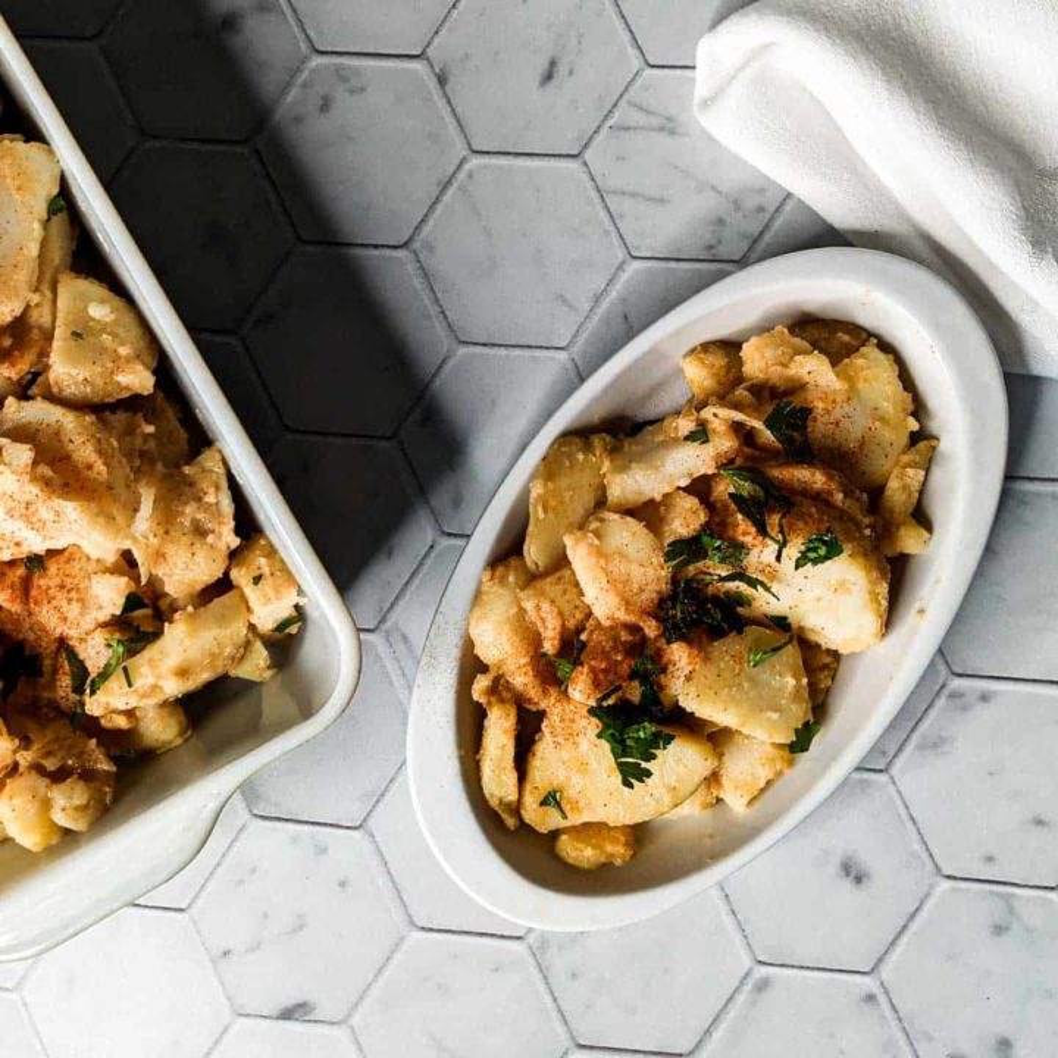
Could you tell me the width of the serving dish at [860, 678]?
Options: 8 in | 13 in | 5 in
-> 5 in
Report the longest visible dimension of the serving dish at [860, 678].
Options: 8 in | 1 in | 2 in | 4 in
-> 8 in
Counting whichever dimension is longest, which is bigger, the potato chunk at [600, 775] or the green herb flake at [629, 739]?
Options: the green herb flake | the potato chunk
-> the potato chunk
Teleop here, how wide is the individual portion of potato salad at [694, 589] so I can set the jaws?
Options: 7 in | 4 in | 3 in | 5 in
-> 4 in
